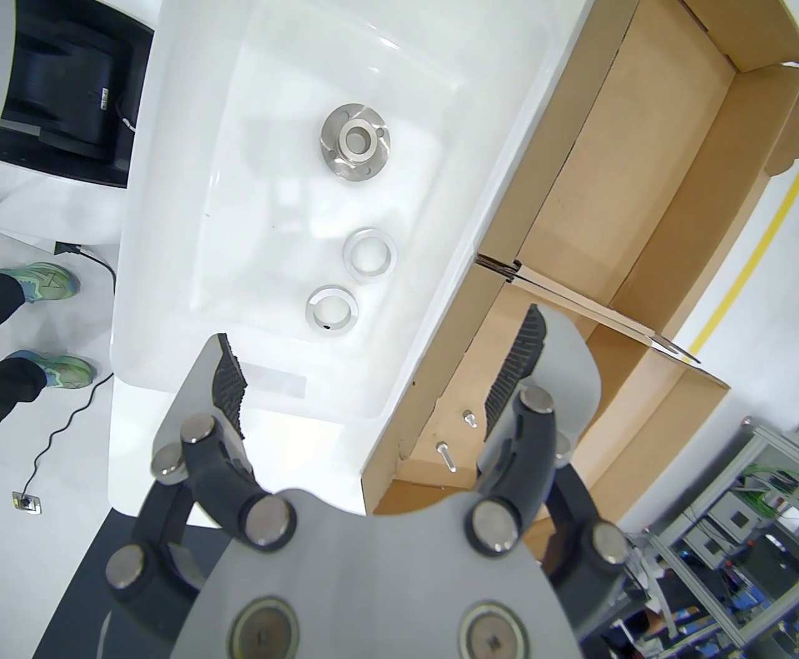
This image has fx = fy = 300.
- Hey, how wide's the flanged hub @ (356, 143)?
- 2.2 inches, roughly.
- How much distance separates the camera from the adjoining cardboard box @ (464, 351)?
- Roughly 10.6 inches.
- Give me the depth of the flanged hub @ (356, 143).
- The depth is 8.9 inches.
